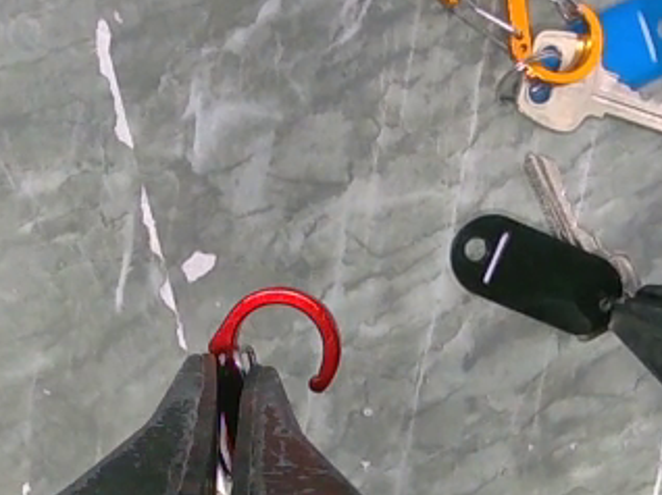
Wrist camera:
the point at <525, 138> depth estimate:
0.220 meters
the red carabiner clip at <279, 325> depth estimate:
0.211 meters
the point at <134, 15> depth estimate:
0.195 meters
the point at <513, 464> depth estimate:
0.229 meters
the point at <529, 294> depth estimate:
0.222 meters
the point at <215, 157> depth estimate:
0.203 meters
